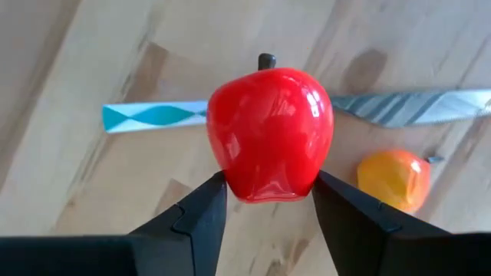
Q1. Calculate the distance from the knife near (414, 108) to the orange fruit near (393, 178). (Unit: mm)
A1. Looks like 47 mm.

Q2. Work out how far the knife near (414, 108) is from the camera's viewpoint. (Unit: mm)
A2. Estimated at 134 mm.

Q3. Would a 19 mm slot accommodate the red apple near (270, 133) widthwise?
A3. No.

